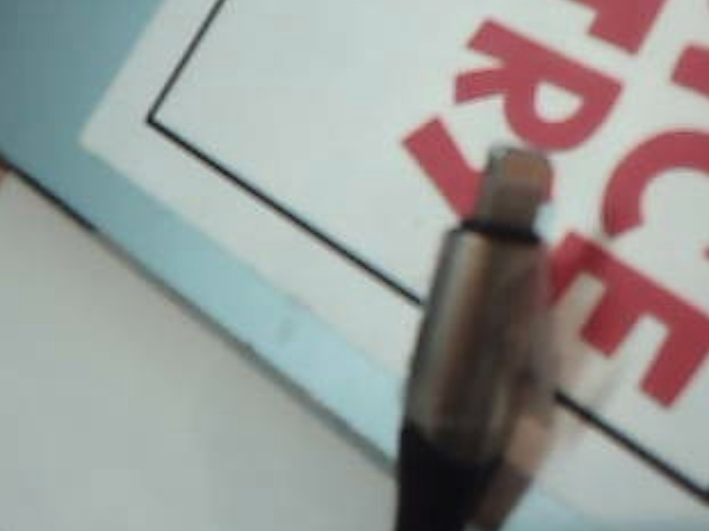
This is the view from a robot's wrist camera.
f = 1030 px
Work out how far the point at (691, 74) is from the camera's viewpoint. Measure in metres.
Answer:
0.092 m.
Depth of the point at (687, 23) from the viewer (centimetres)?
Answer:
9.4 cm.
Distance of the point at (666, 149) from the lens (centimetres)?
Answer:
9.2 cm.
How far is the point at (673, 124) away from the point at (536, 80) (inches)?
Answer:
0.6 in.
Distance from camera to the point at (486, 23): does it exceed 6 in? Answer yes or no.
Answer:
No.
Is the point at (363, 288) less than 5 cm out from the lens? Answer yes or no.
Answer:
No.
